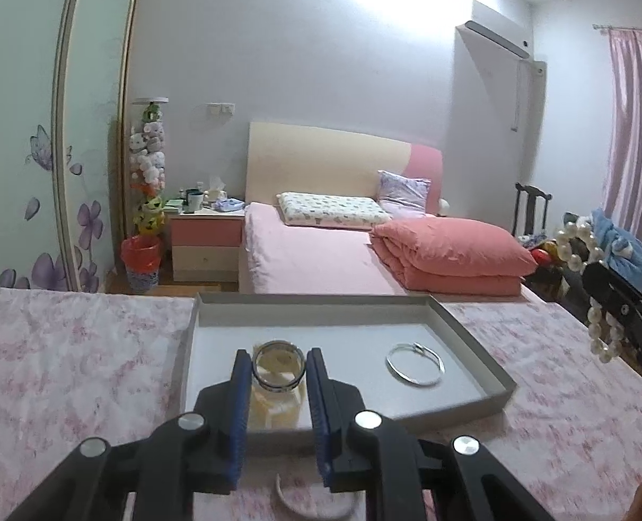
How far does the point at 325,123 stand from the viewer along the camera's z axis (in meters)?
2.112

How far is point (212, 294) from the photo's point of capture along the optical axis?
1.215 ft

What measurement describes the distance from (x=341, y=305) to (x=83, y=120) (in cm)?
162.6

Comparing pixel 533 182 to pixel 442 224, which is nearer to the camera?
pixel 442 224

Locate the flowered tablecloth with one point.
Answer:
(31, 385)

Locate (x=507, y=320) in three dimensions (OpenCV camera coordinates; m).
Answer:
(0.324, 0.095, 0.488)

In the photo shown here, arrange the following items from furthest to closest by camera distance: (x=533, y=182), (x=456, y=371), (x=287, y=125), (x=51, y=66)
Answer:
(x=533, y=182) → (x=287, y=125) → (x=51, y=66) → (x=456, y=371)

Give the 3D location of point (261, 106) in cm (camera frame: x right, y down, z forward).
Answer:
(-36.9, -103.1, 196.6)

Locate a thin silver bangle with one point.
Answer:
[415, 370]

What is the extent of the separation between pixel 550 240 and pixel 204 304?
2.511 metres

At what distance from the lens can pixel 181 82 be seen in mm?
1763

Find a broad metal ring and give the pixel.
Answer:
(279,370)

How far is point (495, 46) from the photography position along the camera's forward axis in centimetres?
216.2

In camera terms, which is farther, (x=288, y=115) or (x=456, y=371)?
(x=288, y=115)

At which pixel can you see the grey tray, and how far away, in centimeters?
[467, 341], 36.6 centimeters

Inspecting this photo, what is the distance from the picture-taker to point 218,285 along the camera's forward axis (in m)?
1.940

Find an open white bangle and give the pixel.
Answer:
(312, 504)

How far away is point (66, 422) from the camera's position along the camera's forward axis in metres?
0.184

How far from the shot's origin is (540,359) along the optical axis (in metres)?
0.384

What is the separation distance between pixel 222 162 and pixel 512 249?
1.788 meters

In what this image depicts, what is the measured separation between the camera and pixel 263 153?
2030 millimetres

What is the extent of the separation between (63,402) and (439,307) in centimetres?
46.1
